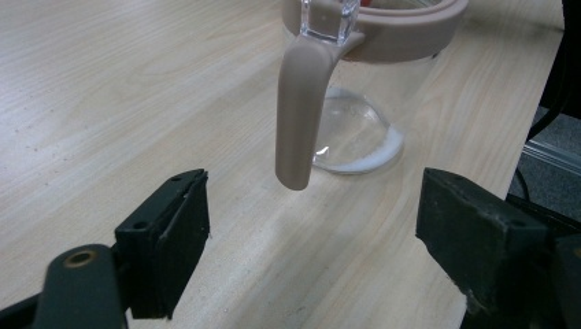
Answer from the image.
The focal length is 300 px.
In the depth comparison of the jar seen at <356, 129> and the surface at <484, 137>, the closer one is the jar seen at <356, 129>.
In the depth comparison of the surface at <341, 313> and the surface at <40, 213>, the closer one is the surface at <341, 313>.
In the real scene, the jar seen at <356, 129> and the surface at <541, 241> are separated by 10 centimeters, point to point.
